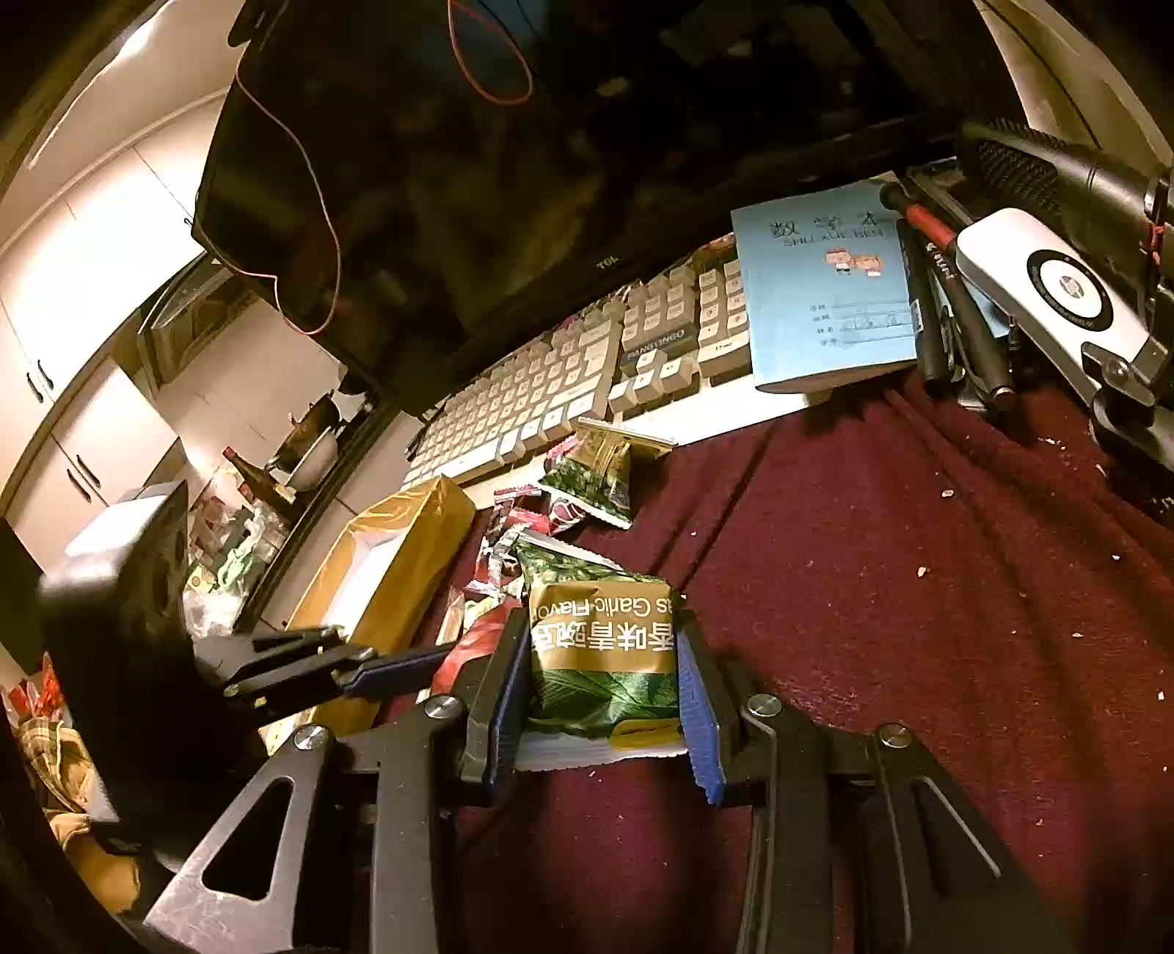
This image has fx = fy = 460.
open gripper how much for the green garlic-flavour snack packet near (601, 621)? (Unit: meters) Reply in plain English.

Width-wise, the green garlic-flavour snack packet near (601, 621) comes in at 0.033 m.

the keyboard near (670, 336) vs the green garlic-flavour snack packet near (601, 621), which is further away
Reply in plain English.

Ranking the keyboard near (670, 336) and the green garlic-flavour snack packet near (601, 621) by depth, the farther comes out as the keyboard.

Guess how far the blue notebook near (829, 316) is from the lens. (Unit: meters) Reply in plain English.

From the viewpoint of this photo, the blue notebook near (829, 316) is 0.169 m away.

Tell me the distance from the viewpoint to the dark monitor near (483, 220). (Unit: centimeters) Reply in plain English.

Relative to the camera, the dark monitor near (483, 220) sits at a depth of 30.9 cm.

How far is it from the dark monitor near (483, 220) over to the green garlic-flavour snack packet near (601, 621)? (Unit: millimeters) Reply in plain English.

The distance of the dark monitor near (483, 220) from the green garlic-flavour snack packet near (601, 621) is about 343 mm.

